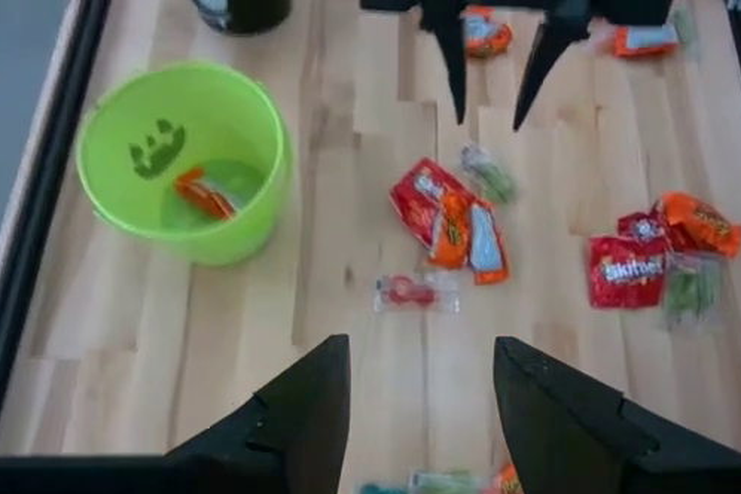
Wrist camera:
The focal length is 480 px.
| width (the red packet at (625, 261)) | 7.2 cm. |
